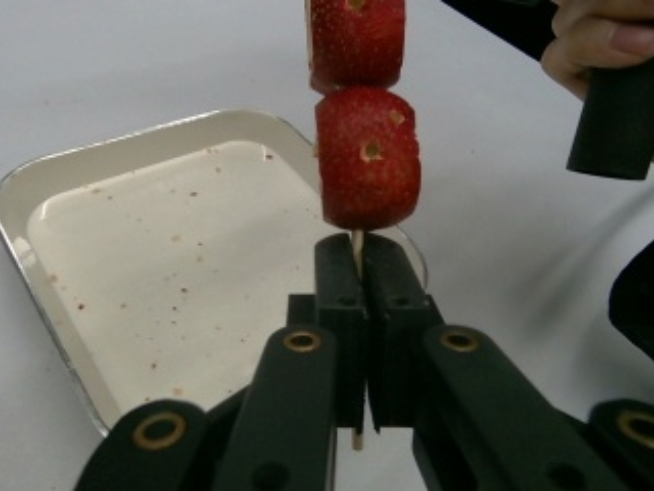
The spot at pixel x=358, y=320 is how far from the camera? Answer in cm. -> 7.5cm.
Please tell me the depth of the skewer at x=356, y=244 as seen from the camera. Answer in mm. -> 89mm.
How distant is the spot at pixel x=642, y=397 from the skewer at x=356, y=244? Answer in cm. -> 20.1cm.
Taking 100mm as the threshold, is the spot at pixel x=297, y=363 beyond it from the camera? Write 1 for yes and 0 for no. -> 0
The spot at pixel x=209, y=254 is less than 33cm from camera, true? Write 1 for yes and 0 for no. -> 1
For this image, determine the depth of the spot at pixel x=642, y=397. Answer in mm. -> 212mm.
